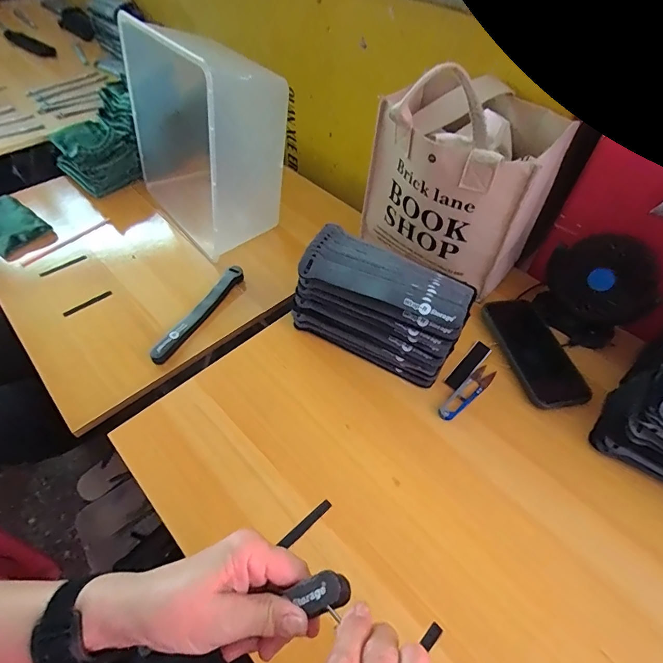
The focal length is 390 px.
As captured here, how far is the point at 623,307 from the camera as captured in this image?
47.8 cm

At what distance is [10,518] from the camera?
0.919 m

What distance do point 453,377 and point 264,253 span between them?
1.359 feet

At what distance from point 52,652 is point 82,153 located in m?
0.796

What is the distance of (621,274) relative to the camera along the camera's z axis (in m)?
0.464

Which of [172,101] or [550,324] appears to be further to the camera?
[172,101]

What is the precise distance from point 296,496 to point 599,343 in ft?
1.473

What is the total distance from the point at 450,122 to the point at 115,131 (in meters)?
0.644

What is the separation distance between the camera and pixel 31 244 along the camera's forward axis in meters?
0.726

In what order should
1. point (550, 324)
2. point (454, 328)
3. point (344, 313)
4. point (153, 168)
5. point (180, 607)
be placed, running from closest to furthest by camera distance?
point (180, 607) < point (454, 328) < point (344, 313) < point (550, 324) < point (153, 168)

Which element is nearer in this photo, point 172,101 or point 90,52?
point 172,101

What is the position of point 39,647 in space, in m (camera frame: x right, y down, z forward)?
(-0.186, 0.201, 0.251)

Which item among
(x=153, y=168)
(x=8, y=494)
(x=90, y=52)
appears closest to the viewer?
(x=153, y=168)

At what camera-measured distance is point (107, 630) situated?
24.9 centimetres

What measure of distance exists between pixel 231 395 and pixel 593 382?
0.460 metres

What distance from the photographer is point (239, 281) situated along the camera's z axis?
65.0 centimetres

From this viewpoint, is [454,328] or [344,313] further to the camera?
[344,313]

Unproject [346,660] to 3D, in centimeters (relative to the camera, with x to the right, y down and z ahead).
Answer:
(0.8, 18.1, 21.7)

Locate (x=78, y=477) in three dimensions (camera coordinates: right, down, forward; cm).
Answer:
(-63.0, 36.3, 98.1)

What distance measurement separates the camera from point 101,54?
117.7 cm

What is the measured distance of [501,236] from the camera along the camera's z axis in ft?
1.595

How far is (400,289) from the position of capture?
45.3 centimetres

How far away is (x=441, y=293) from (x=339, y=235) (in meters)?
0.151
